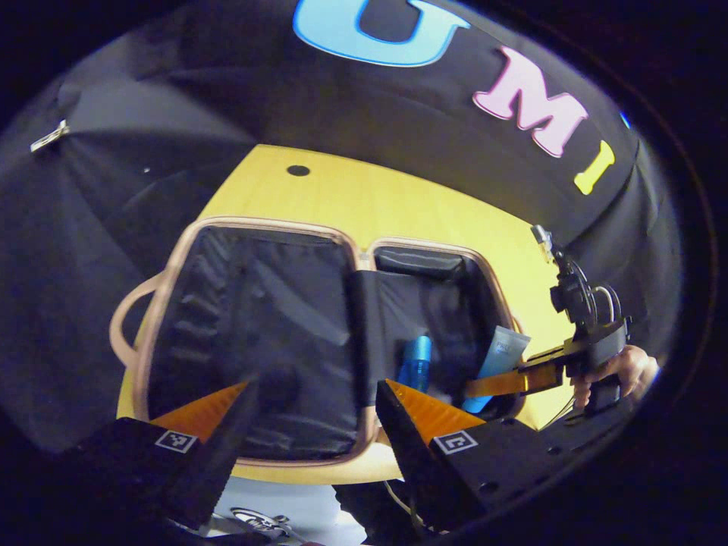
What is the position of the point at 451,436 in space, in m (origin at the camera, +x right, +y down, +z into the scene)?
(0.037, 0.069, 0.068)

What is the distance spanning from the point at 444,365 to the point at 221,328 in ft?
0.924

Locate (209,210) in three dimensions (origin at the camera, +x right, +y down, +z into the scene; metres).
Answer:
(-0.266, -0.129, 0.358)

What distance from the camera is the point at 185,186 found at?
46.4 centimetres

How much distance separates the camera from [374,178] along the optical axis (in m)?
0.568

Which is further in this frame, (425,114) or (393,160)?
(393,160)

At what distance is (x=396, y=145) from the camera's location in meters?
0.525

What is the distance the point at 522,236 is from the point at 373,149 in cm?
55.0

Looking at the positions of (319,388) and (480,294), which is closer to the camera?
(319,388)

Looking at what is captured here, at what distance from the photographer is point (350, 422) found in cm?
19.4

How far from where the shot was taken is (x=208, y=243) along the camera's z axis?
0.253 m

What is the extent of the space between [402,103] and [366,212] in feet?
0.972

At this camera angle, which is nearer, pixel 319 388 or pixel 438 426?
pixel 438 426

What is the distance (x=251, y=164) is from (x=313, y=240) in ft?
1.146

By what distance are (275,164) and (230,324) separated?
449mm

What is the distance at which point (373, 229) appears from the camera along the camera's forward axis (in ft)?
1.471

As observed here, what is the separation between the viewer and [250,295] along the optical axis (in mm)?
246

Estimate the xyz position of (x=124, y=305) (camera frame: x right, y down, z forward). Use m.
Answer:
(-0.254, 0.039, 0.166)

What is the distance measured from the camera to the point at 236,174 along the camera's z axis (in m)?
0.441

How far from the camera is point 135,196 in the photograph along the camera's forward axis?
33.7 cm

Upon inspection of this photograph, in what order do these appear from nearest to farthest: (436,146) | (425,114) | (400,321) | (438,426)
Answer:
(438,426)
(400,321)
(425,114)
(436,146)

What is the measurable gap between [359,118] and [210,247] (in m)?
0.448

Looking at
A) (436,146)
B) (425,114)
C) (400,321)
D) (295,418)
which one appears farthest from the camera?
(436,146)
